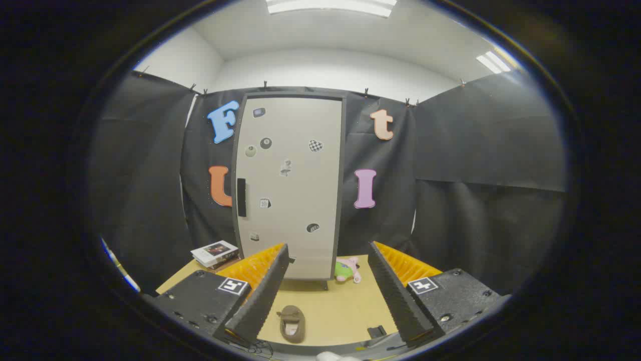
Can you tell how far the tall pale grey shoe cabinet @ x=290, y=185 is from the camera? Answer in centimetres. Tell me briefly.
About 48.7 cm.
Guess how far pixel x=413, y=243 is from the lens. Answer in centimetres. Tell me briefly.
Approximately 104.1 cm.
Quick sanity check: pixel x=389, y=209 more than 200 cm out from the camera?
No
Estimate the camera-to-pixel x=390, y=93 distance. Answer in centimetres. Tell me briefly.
Approximately 114.1 cm.
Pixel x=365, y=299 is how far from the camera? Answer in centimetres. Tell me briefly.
Depth: 51.0 cm.
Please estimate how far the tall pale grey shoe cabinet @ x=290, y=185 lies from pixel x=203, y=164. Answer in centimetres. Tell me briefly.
Best guess: 91.8 cm.
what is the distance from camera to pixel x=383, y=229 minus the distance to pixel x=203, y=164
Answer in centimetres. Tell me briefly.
Something like 22.6 cm.
